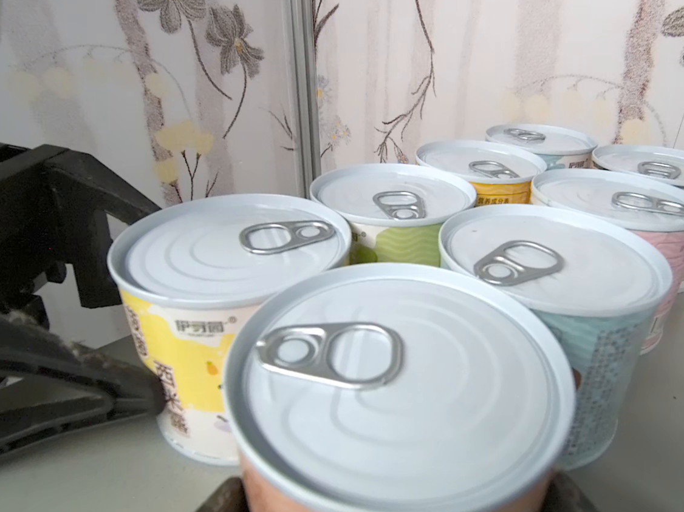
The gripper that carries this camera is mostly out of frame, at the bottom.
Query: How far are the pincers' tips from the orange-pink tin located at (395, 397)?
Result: 33mm
